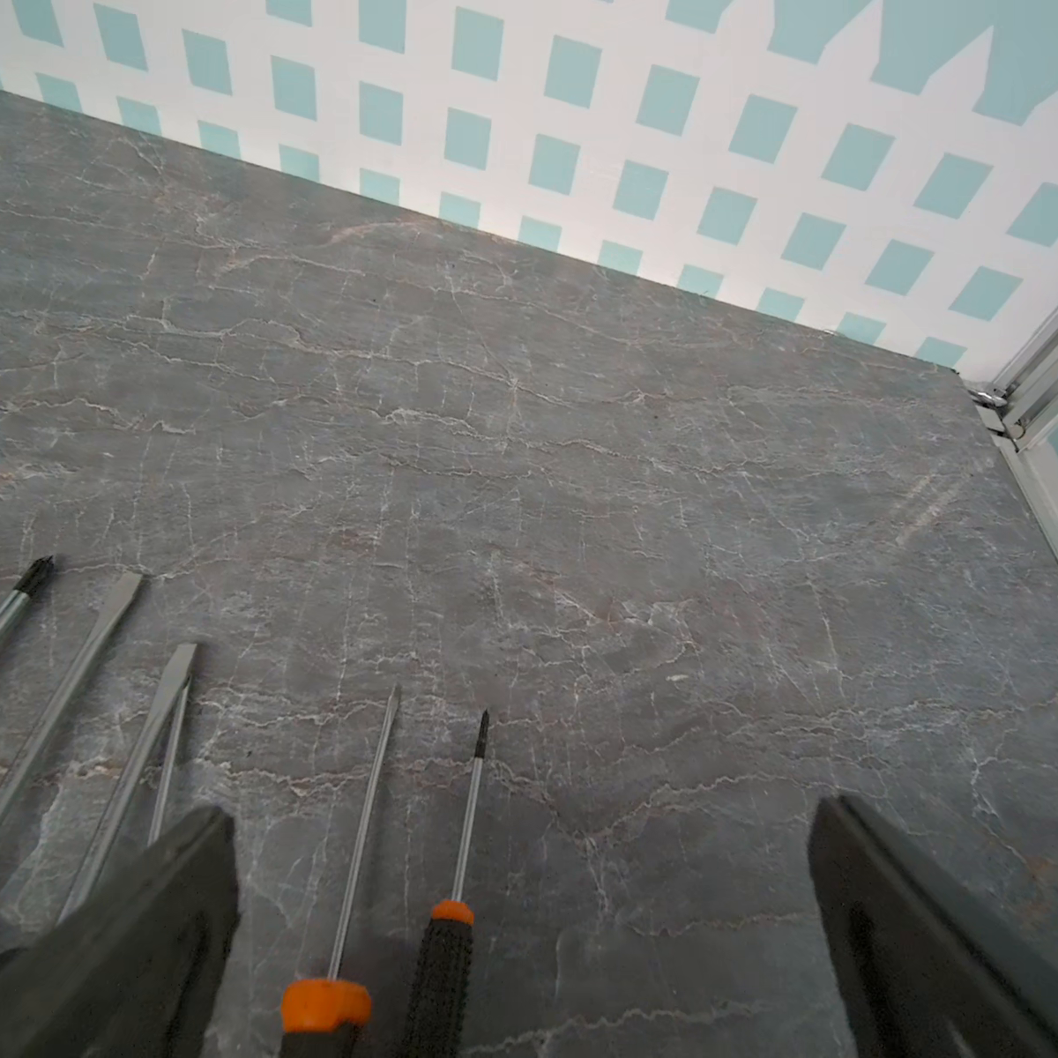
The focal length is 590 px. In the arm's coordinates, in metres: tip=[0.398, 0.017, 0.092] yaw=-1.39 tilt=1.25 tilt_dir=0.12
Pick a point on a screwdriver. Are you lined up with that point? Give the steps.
Screwdriver: pixel (448, 942)
Where the gripper would land if lowered straight down: (471, 946)
Gap right in the picture ≈ -0.006 m
Gap up in the picture ≈ 0.000 m
Picture right, in the arm's axes = (cos(yaw), sin(yaw)) = (cos(-1.39), sin(-1.39)) = (0.180, -0.984)
Picture up, in the arm's axes = (-sin(yaw), cos(yaw)) = (0.984, 0.180)
Move = gap right × picture right + gap up × picture up = -0.006 × (0.180, -0.984) + 0.000 × (0.984, 0.180) = (-0.001, 0.006) m
Goal = tip + move = (0.398, 0.017) + (-0.001, 0.006) = (0.397, 0.023) m
Distance to move = √((-0.001)² + 0.006²) = 0.006 m
Lined up (within 0.02 m)? 0.006 < 0.02, so yes
